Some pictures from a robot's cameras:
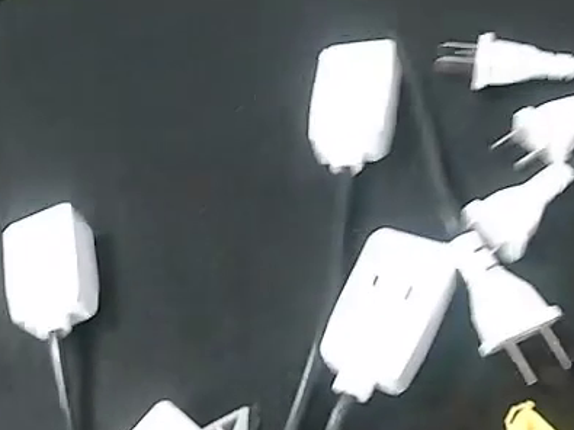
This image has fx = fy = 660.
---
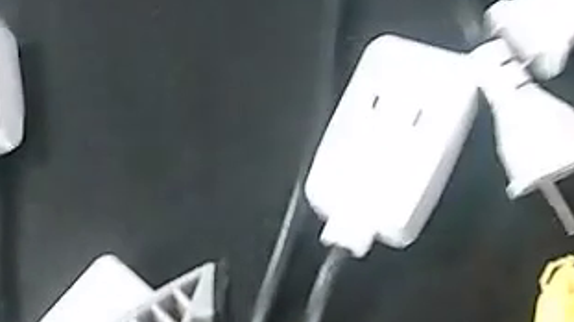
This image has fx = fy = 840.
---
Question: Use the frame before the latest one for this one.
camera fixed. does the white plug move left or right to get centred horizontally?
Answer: Left.

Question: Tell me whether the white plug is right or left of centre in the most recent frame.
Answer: Right.

